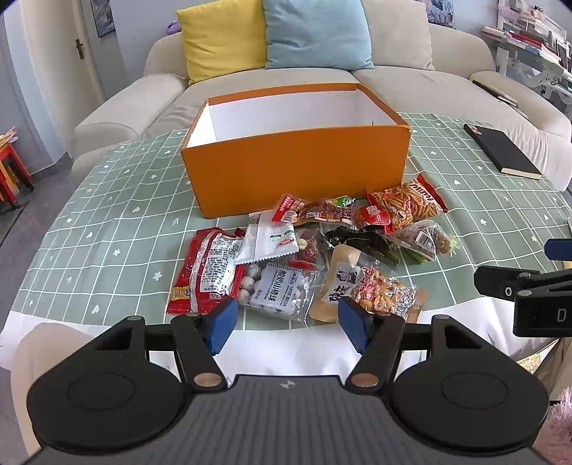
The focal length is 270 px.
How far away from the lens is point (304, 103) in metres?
0.466

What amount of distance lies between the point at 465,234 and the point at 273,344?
0.293 meters

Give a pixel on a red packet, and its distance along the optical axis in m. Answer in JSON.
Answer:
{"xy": [204, 270], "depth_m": 0.276}

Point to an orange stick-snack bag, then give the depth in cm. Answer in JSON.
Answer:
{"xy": [411, 204], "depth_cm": 31.5}

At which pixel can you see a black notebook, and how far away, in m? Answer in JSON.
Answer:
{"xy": [502, 154], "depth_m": 0.439}

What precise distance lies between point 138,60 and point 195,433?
5.865 feet

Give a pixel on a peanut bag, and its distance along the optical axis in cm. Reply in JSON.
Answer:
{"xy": [379, 293], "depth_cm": 24.7}

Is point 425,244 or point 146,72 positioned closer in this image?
point 425,244

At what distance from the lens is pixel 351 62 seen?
87.8cm

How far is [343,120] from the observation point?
0.495 m

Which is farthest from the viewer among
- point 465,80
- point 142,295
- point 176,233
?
point 465,80

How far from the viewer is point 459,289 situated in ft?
0.865

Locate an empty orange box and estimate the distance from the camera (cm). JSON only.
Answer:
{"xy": [297, 168], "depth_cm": 33.3}

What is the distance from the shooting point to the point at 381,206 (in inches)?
13.27

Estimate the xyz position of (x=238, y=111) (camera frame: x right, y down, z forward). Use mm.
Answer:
(-93, -245, 464)

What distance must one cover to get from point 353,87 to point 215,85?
648 millimetres

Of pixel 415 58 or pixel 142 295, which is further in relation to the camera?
pixel 415 58

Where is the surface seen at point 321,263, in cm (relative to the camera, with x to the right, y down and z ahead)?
(3.7, 2.7, 28.9)

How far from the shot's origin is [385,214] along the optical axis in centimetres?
29.1

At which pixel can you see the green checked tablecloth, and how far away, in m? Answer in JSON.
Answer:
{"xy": [107, 229], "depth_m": 0.387}

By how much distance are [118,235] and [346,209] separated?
0.354 m

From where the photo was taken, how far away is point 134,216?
0.403 metres

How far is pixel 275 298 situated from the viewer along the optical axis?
265 mm
